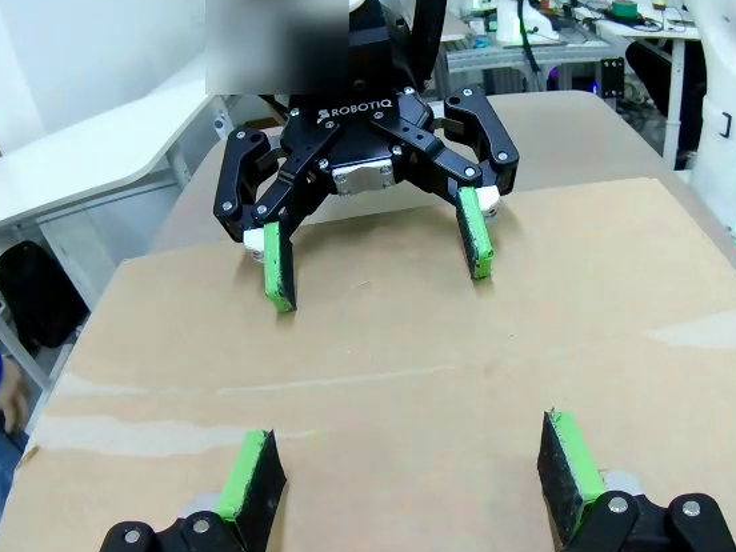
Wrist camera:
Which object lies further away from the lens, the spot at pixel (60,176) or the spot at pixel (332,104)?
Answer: The spot at pixel (60,176).
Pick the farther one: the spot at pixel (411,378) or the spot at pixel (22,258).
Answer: The spot at pixel (22,258).
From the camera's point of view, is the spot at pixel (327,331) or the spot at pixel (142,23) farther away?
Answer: The spot at pixel (142,23).
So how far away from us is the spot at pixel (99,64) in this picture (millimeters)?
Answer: Around 1485 mm.
